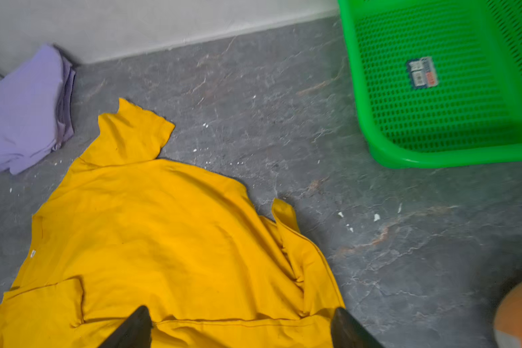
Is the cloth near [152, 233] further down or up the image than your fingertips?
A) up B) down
A) up

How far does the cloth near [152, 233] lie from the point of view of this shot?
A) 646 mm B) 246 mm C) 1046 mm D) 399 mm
D) 399 mm

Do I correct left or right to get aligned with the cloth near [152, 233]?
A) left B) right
A) left

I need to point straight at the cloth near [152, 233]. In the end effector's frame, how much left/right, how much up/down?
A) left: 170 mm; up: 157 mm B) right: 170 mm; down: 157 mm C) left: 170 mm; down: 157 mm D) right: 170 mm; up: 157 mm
C) left: 170 mm; down: 157 mm

